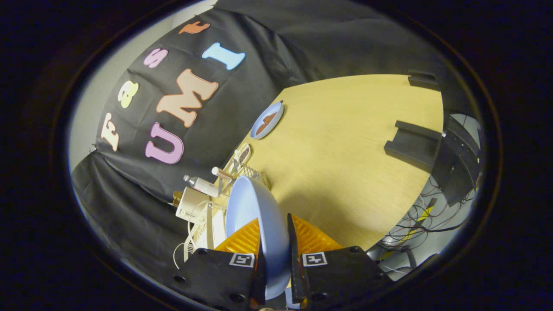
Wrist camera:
Along the camera's viewing axis, the white bottle near 201,185 is 55.0 cm out.
From the camera's viewpoint, the farther of the white box near 190,203 and the wooden table near 345,164 is the white box.
The 3D distance between the white bottle near 201,185 and the spot at pixel 202,139 comes to 43.9 cm.
From the look of it, the spot at pixel 202,139 is 83.8 cm from the camera.
